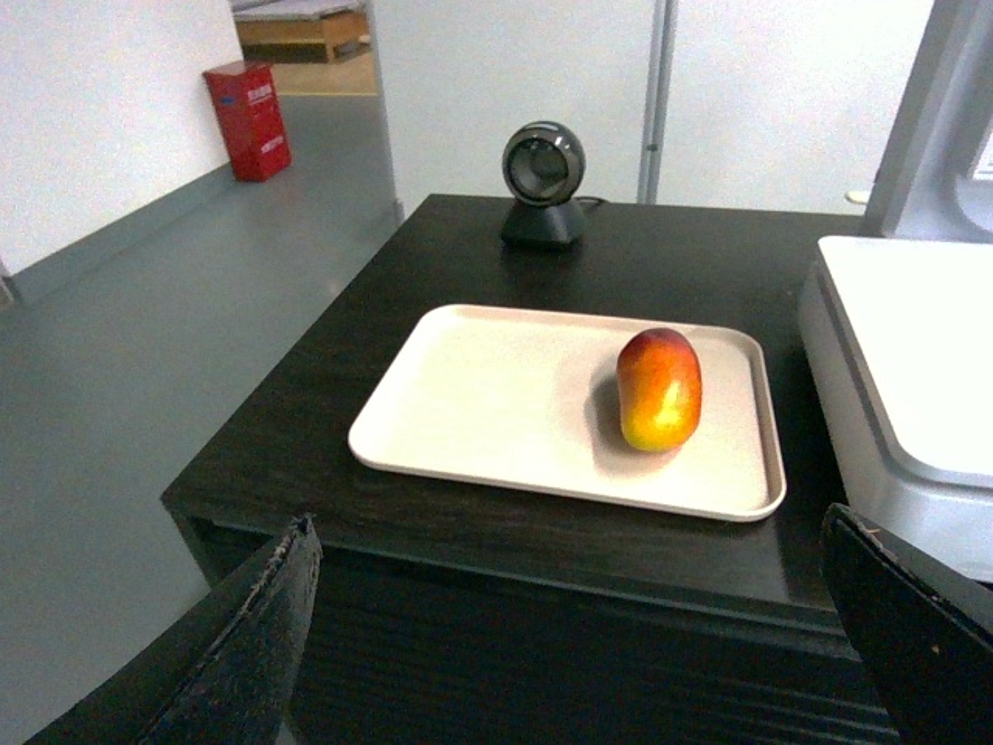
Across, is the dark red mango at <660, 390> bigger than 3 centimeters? yes
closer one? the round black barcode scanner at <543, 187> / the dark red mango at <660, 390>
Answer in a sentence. Comparing the round black barcode scanner at <543, 187> and the dark red mango at <660, 390>, the smaller distance from the camera belongs to the dark red mango.
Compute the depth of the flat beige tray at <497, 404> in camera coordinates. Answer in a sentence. From the lens, the flat beige tray at <497, 404> is about 49.7 centimeters away.
